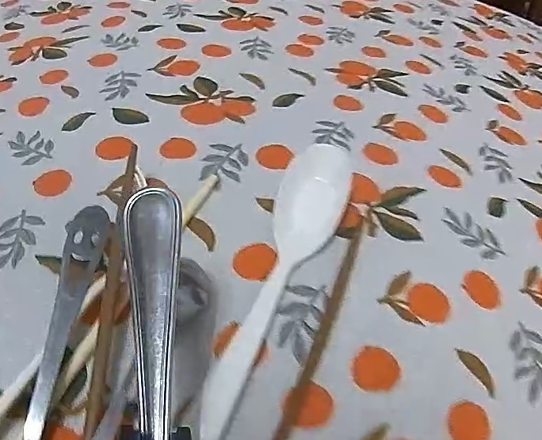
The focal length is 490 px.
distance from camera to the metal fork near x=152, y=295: 5.6 inches
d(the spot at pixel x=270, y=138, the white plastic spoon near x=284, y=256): 3.5 inches
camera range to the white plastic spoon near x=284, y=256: 8.3 inches
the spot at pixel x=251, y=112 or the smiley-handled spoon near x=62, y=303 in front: the smiley-handled spoon near x=62, y=303
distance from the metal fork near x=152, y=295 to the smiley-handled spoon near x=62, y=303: 2.3 inches
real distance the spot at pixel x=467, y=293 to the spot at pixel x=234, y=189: 4.9 inches
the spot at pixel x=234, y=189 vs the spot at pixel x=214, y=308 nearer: the spot at pixel x=214, y=308
